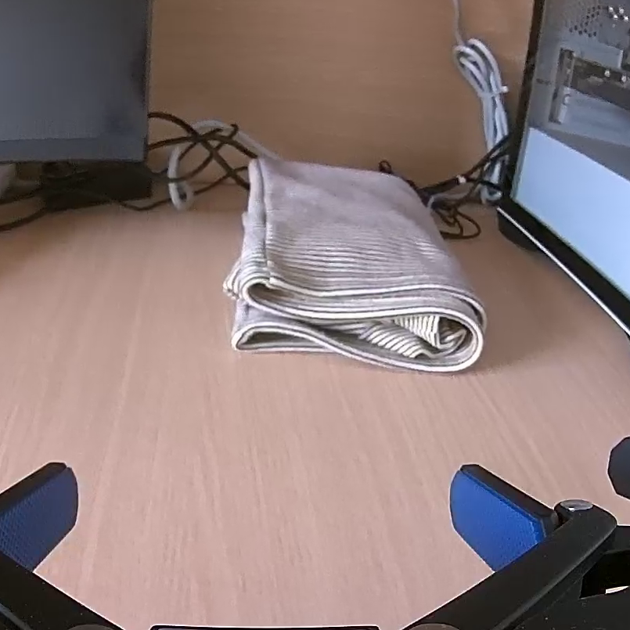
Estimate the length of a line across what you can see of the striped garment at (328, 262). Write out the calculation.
True size ≈ 14.1 cm
Edge pixels: (241, 252), (465, 279)
Size in pixels = √((465 - 241)² + (279 - 252)²) = 226 px
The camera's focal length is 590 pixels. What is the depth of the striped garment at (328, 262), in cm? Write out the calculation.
Depth = focal length × true size / size in pixels = 590 × 14.1 / 226 = 36.8 cm
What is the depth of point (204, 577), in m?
0.22
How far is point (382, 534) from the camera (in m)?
0.25
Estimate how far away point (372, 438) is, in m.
0.30
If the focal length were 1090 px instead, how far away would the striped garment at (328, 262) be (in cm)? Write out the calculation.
Depth = focal length × true size / size in pixels = 1090 × 14.1 / 226 = 68.0 cm
